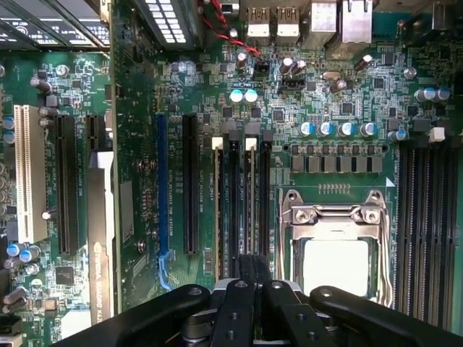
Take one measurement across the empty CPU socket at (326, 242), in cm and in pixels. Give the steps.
Actual span ≈ 6.4 cm
Edge pixels: (292, 242), (385, 243)
Apparent span = √((385 - 292)² + (243 - 242)²) = 93 px
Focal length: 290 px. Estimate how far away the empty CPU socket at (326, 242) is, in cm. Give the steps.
Distance from the camera = focal length · actual span / apparent span = 290 · 6.4 / 93 = 20.0 cm
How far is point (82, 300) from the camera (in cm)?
19.3
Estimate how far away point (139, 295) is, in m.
0.146
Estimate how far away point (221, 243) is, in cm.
18.9
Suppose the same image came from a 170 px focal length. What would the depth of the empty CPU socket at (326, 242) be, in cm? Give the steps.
Distance from the camera = focal length · actual span / apparent span = 170 · 6.4 / 93 = 11.7 cm
